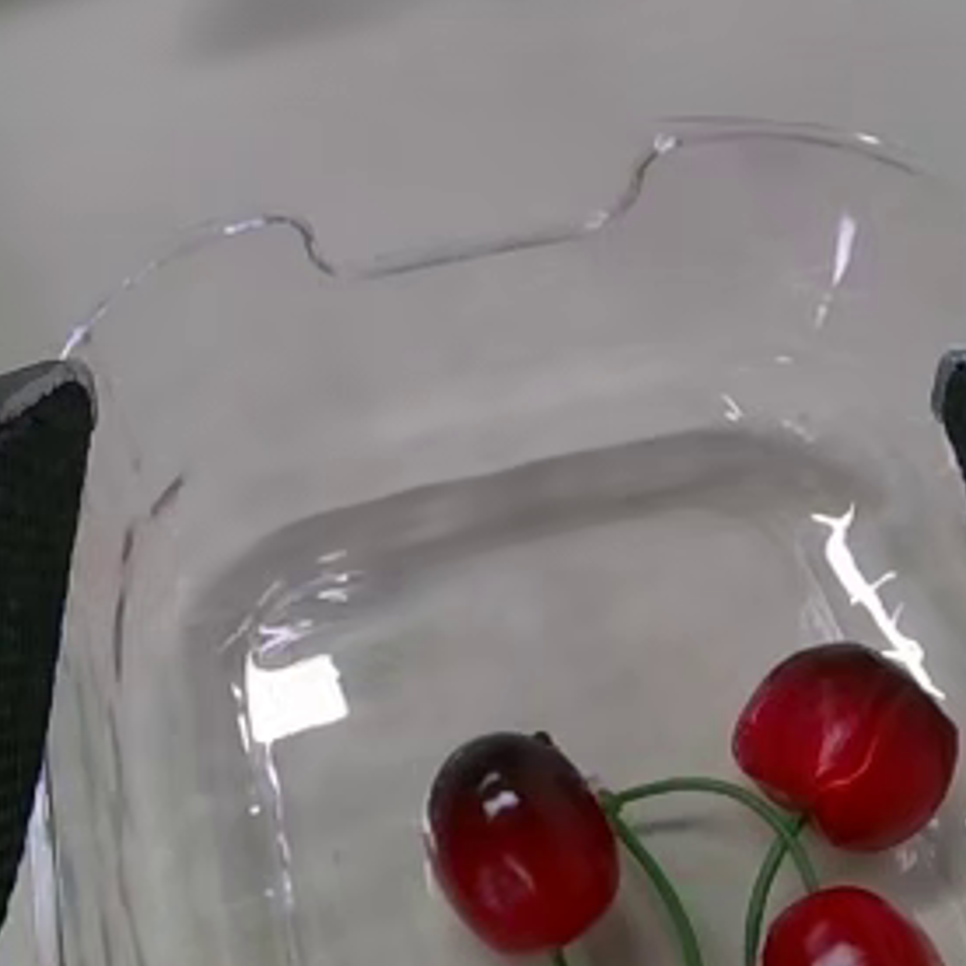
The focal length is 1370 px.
What would you say the width of the freed cherry located at (x=523, y=841) is? Round it. Answer: 0.03 meters
